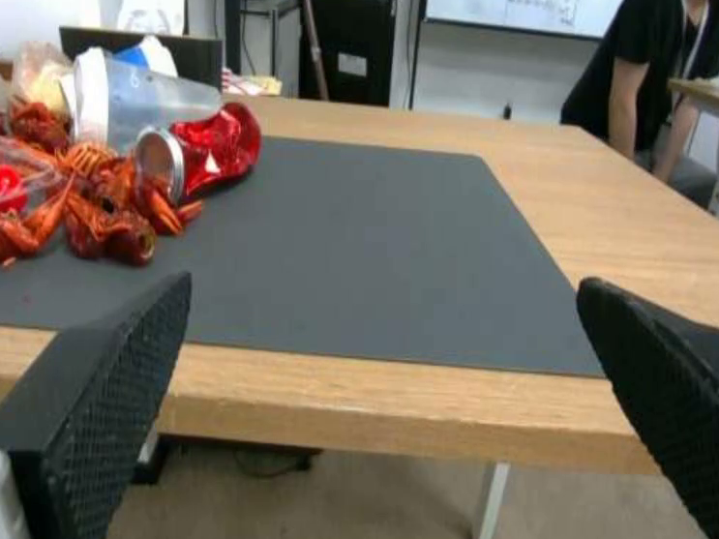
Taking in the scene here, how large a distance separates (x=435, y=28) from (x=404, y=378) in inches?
108.38

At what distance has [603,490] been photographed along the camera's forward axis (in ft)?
4.217

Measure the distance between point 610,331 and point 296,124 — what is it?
0.632 meters

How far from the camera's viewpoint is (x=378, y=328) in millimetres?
310

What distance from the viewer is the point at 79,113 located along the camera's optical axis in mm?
436

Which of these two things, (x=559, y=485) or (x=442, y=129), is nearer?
(x=442, y=129)

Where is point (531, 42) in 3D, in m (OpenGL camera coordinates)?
(1.017, 1.011, -2.800)

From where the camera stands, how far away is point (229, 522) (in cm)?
108.8

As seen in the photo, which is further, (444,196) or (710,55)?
(710,55)

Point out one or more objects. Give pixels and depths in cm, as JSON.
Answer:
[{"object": "table", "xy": [670, 236], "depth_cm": 51.4}]

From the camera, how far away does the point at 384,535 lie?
110.9 cm

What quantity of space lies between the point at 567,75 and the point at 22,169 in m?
3.030

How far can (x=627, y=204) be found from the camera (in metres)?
0.582

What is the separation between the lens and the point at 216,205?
424mm

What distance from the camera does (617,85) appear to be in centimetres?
165.3

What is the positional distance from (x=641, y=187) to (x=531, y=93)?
2.481 meters

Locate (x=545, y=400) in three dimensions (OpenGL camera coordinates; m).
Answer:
(0.107, -0.057, -0.276)

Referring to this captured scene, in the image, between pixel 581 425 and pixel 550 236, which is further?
pixel 550 236
